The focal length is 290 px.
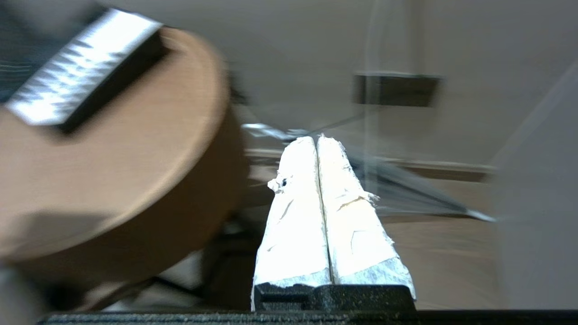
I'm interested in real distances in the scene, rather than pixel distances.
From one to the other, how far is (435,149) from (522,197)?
0.225m

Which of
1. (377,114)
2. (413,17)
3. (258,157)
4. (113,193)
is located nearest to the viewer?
(113,193)

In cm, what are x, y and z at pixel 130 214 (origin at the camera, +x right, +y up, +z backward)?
(-16.8, -5.3, -31.1)

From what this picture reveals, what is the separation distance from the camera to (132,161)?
0.353 metres

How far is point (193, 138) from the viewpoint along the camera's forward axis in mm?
358

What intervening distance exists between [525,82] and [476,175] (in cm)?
35.8

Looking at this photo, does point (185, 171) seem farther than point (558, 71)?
No

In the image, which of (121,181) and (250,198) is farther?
(250,198)

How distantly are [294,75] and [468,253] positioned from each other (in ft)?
2.123

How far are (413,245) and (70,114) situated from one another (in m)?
0.813

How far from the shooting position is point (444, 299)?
0.734 m

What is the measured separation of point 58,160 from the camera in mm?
367

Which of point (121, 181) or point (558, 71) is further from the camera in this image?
point (558, 71)

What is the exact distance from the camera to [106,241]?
0.317m

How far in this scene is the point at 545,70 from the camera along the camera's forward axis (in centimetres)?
52.6

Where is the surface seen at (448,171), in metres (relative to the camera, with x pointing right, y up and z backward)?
(0.472, -0.021, -0.861)

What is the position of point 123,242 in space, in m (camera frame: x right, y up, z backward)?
(-0.187, -0.088, -0.330)

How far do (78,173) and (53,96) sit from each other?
12.9cm

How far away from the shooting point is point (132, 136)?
37.6 centimetres

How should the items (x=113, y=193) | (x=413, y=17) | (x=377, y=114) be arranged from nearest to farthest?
(x=113, y=193) → (x=413, y=17) → (x=377, y=114)

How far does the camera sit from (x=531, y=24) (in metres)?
0.460

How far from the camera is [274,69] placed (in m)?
0.648

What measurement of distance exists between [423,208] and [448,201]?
0.069 metres
